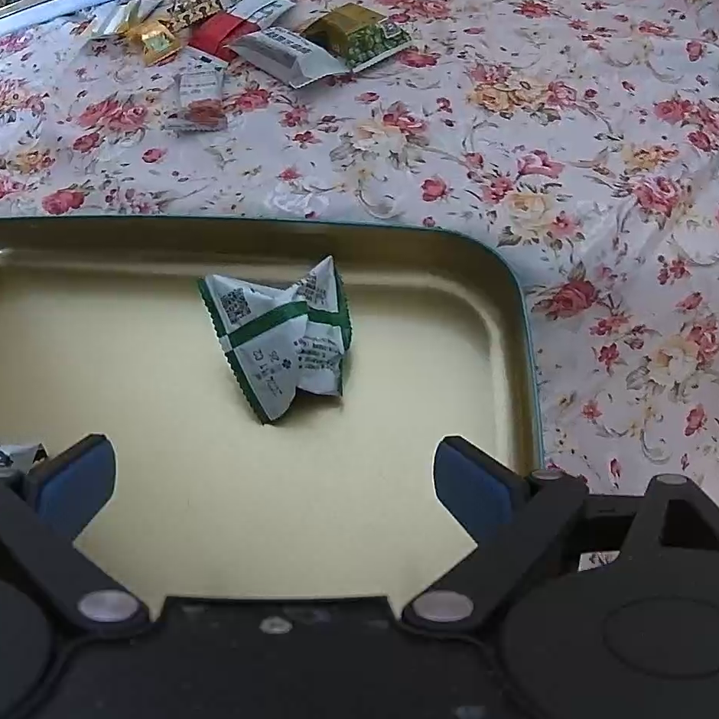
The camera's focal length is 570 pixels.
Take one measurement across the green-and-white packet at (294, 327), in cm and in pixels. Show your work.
Actual size ≈ 5.8 cm
Opposite edges: (225, 354), (347, 308)
Size in the image = √((347 - 225)² + (354 - 308)²) = 130 px
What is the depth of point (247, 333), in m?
0.233
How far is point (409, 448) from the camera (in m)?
0.222
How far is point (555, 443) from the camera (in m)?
0.250
